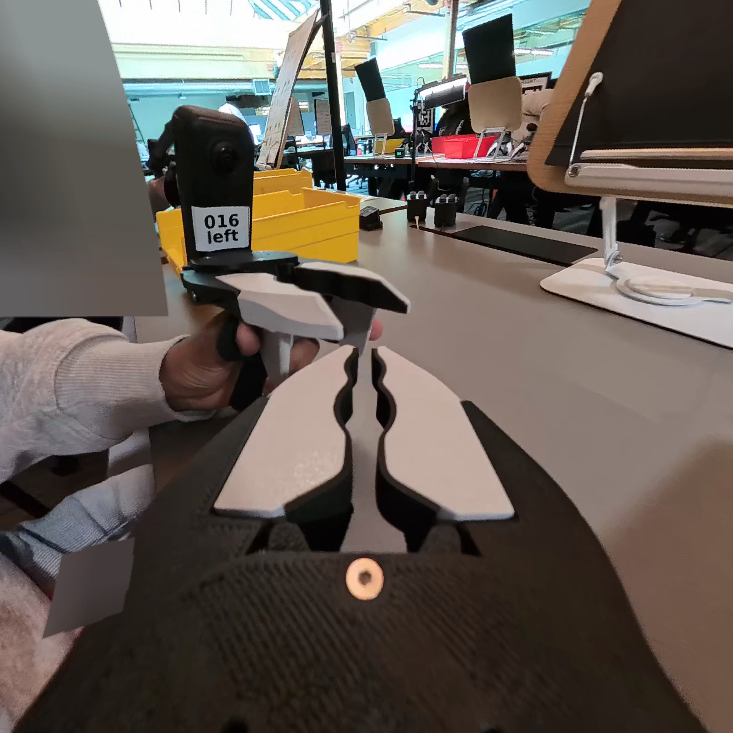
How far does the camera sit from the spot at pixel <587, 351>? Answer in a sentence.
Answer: It's roughly 30.8 cm from the lens.
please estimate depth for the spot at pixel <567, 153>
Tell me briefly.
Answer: About 33.8 cm.
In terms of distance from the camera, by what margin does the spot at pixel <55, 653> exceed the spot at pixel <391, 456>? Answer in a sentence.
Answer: I'd say 11.3 cm.
